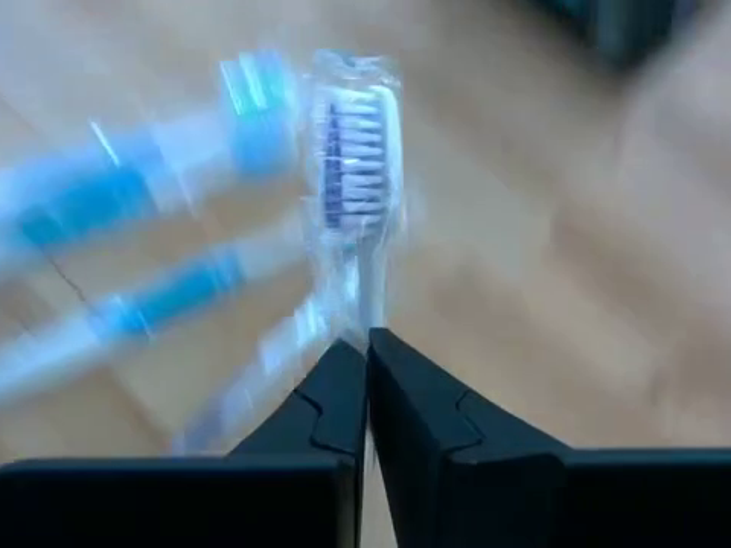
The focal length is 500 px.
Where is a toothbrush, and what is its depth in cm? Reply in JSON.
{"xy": [54, 355], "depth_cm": 19.0}
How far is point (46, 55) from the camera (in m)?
0.225
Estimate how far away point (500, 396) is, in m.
0.202
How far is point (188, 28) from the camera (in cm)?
23.2
